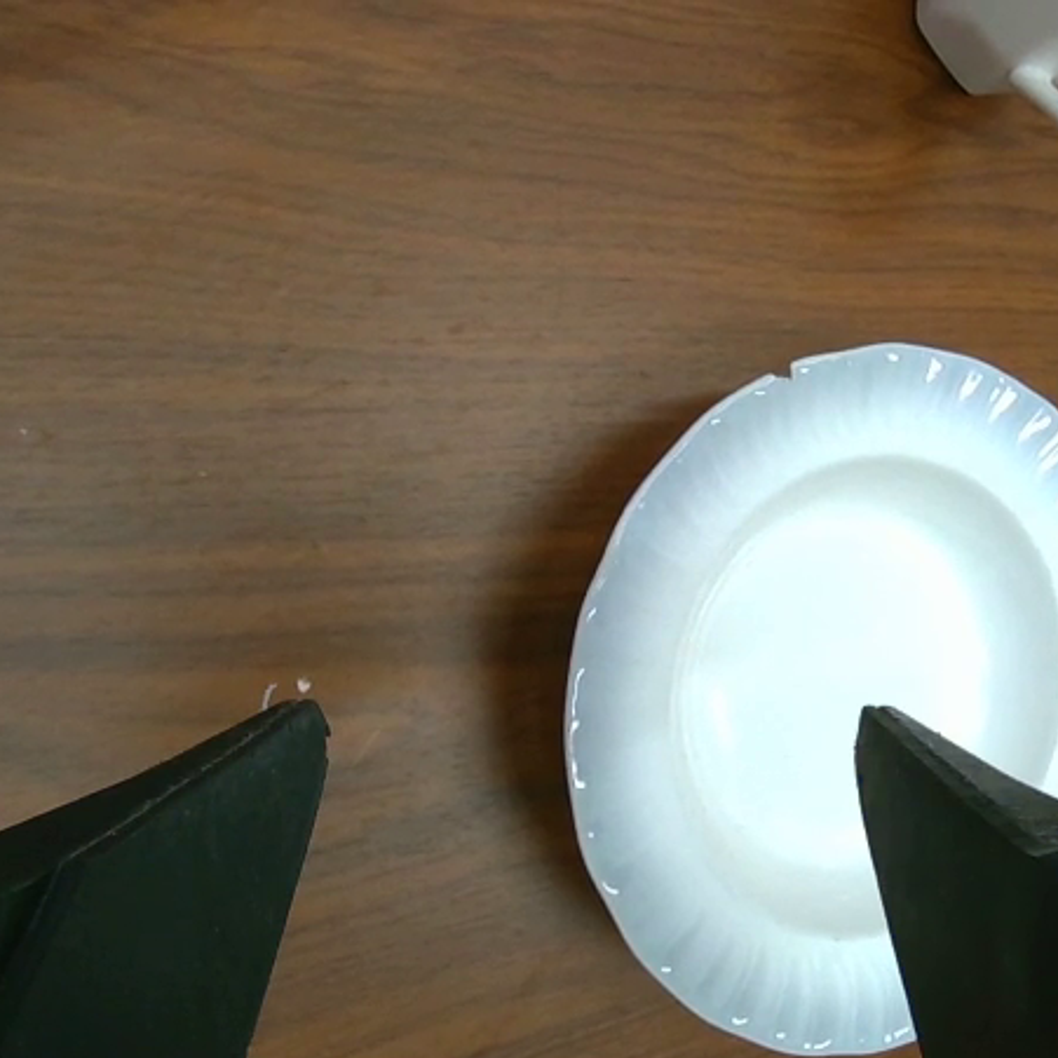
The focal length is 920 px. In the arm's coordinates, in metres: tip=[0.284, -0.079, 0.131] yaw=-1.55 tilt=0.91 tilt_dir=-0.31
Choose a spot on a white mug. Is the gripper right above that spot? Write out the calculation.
White mug: at (1033, 48)
Going straight down, the gripper lands at: (441, 656)
Error right in the image ≈ 0.175 m
Error up in the image ≈ 0.188 m
Image right, in the arm's axes = (cos(yaw), sin(yaw)) = (cos(-1.55), sin(-1.55)) = (0.021, -1.000)
Image up, in the arm's axes = (-sin(yaw), cos(yaw)) = (1.000, 0.021)
Move = error right * image right + error up * image up = 0.175 * (0.021, -1.000) + 0.188 * (1.000, 0.021) = (0.192, -0.171) m
Target = tip + move = (0.284, -0.079) + (0.192, -0.171) = (0.476, -0.250) m
Length of the move = sqrt(0.192^2 + (-0.171)^2) = 0.257 m
Lined up (within 0.02 m)? 0.257 >= 0.02, so no
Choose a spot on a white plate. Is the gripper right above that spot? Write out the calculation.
White plate: at (883, 526)
Going straight down, the gripper lands at: (441, 656)
Error right in the image ≈ 0.137 m
Error up in the image ≈ 0.039 m
Image right, in the arm's axes = (cos(yaw), sin(yaw)) = (cos(-1.55), sin(-1.55)) = (0.021, -1.000)
Image up, in the arm's axes = (-sin(yaw), cos(yaw)) = (1.000, 0.021)
Move = error right * image right + error up * image up = 0.137 * (0.021, -1.000) + 0.039 * (1.000, 0.021) = (0.042, -0.136) m
Target = tip + move = (0.284, -0.079) + (0.042, -0.136) = (0.326, -0.215) m
Length of the move = sqrt(0.042^2 + (-0.136)^2) = 0.142 m
Lined up (within 0.02 m)? 0.142 >= 0.02, so no
